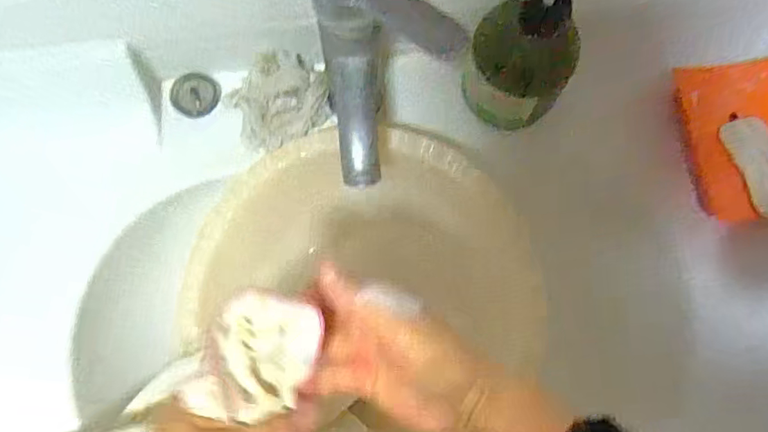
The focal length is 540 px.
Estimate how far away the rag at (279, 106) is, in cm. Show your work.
Opposite edges: (229, 104), (323, 71)
Real span ≈ 8.7 cm
Apparent span = √((323 − 229)² + (104 − 71)²) = 100 px
Distance = focal length × real span / apparent span = 540 × 8.7 / 100 = 47.0 cm
